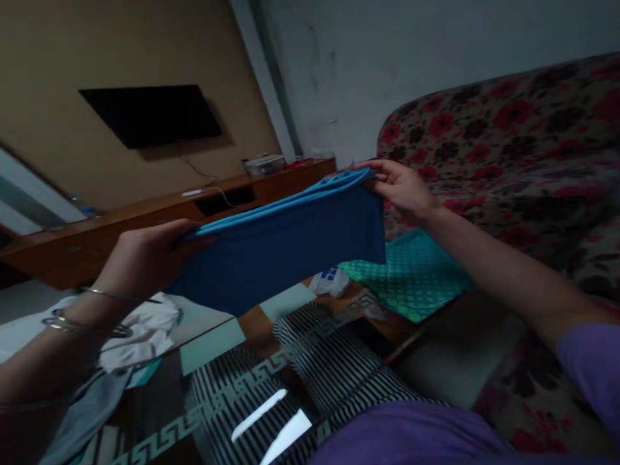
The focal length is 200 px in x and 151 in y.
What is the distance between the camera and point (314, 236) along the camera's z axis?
298 mm

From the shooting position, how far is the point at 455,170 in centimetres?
112.7

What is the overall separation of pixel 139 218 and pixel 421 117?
6.296 ft

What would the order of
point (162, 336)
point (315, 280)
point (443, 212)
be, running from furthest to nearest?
point (315, 280) → point (162, 336) → point (443, 212)

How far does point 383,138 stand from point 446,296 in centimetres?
148.8

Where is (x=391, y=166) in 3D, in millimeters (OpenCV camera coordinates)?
(110, -117, 270)

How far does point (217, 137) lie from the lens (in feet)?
6.24

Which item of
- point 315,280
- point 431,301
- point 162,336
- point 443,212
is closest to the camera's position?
point 443,212

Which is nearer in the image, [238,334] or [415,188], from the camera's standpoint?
[415,188]

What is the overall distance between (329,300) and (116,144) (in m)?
1.97

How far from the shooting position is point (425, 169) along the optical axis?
124.6 centimetres

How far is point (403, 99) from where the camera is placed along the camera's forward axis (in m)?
1.50

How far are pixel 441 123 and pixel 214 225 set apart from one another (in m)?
1.42

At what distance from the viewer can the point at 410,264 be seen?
19.58 inches

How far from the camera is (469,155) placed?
3.445 feet

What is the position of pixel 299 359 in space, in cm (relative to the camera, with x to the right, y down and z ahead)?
(-2.4, 37.8, 43.7)

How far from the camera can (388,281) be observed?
459 millimetres

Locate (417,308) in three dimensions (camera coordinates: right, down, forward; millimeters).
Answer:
(211, 198, 376)

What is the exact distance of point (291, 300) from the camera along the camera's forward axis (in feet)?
1.49

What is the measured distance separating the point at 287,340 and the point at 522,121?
4.742 ft

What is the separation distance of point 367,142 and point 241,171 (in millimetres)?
1235

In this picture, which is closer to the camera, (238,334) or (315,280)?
(238,334)

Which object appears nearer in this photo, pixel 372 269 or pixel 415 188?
pixel 415 188
